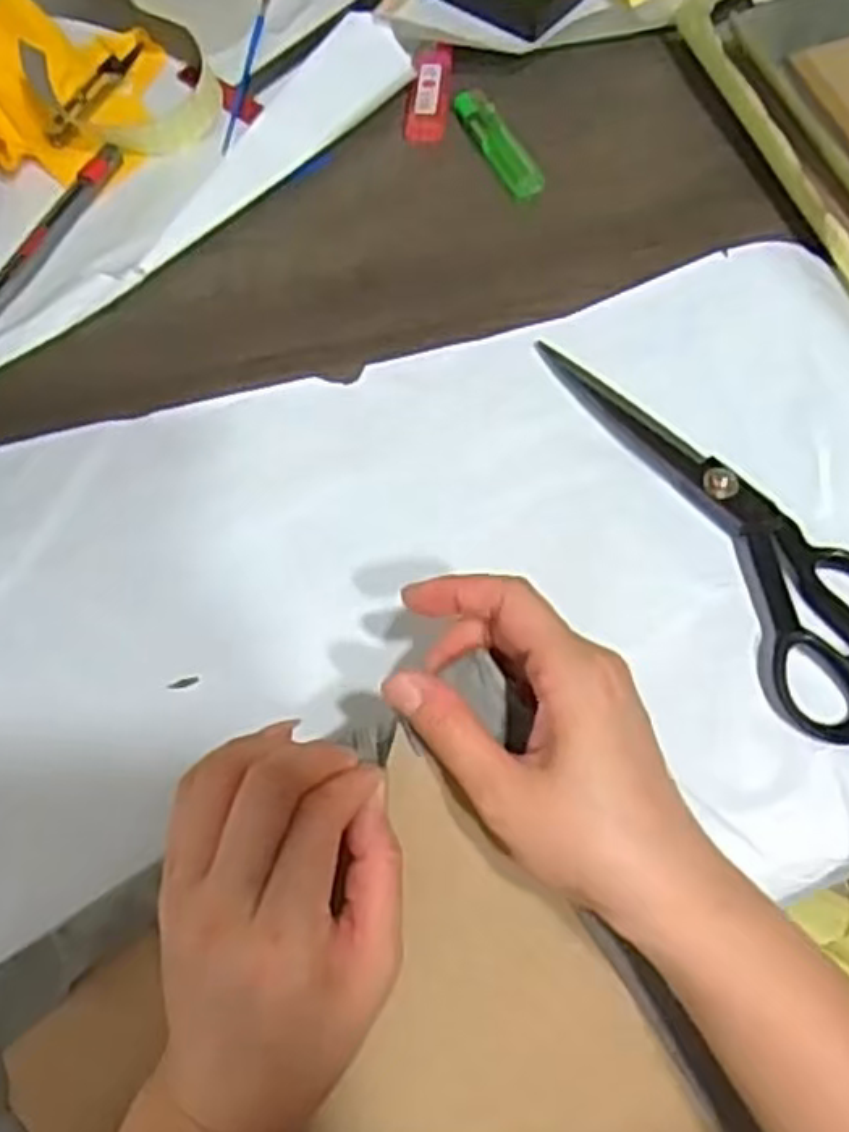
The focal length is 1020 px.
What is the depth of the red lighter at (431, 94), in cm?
60.6
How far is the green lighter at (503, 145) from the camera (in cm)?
59.0
